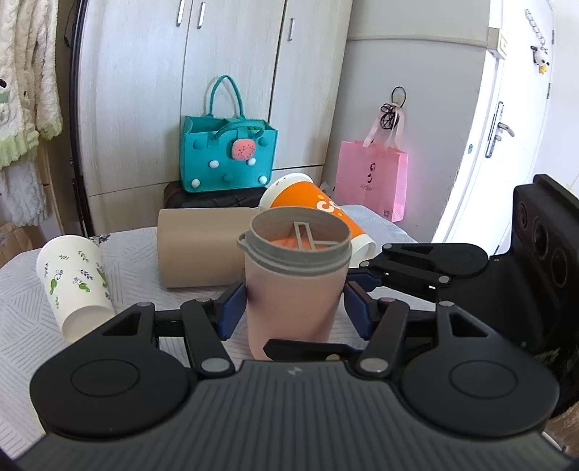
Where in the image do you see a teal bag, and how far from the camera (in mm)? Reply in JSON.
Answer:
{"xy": [228, 159], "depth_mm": 761}

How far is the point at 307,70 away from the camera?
0.961m

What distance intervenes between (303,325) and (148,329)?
3.10 inches

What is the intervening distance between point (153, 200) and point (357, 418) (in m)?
0.968

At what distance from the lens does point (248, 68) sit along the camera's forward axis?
2.716ft

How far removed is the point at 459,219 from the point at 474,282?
87.5 cm

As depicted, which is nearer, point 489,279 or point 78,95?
point 489,279

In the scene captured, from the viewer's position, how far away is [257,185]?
0.869m

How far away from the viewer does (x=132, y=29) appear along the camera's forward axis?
1.754 feet

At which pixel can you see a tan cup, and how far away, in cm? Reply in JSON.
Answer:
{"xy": [201, 250], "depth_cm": 21.7}

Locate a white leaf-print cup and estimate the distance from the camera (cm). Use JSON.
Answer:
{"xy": [74, 279], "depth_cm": 15.1}

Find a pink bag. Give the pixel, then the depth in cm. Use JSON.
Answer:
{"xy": [371, 181], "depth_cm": 95.9}

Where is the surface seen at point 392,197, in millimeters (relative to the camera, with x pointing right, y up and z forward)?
(344, 91, 878)

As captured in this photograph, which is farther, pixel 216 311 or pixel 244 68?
pixel 244 68

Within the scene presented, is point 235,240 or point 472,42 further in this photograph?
point 472,42

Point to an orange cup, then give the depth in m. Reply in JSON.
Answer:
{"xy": [301, 195], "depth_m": 0.312}

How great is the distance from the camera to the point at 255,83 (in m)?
0.872

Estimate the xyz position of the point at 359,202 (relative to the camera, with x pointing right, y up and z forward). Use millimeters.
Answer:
(260, 85, 1017)

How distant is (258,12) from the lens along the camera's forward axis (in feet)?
2.369

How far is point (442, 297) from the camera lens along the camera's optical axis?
0.136 meters

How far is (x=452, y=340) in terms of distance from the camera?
60 mm

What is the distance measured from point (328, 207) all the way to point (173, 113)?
71.3 cm
